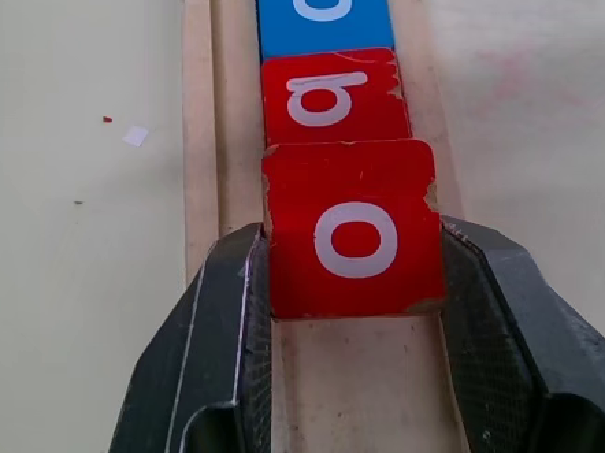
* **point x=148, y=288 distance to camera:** 5 in
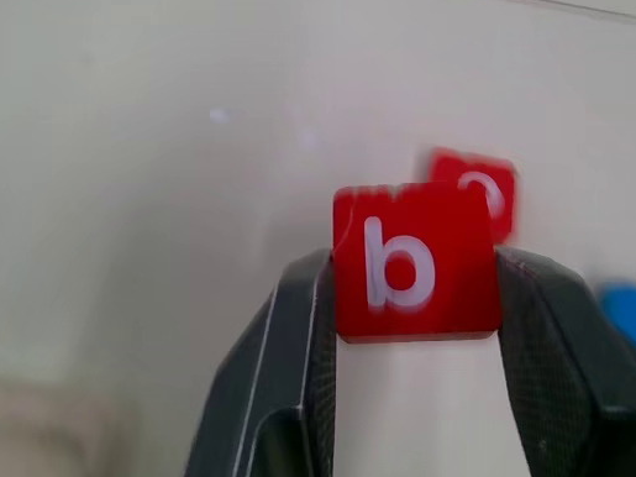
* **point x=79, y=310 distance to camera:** 6 in
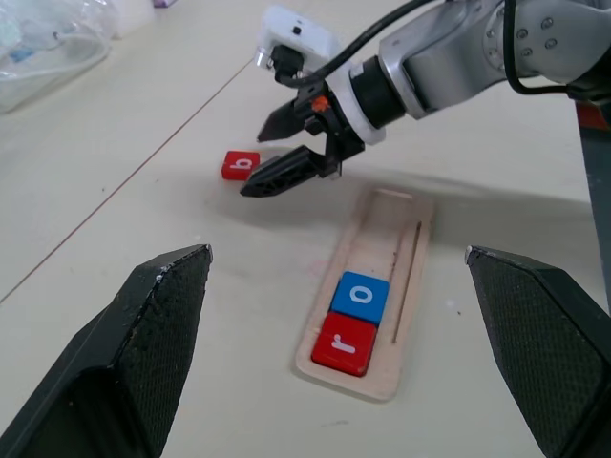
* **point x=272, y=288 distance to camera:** 10 in
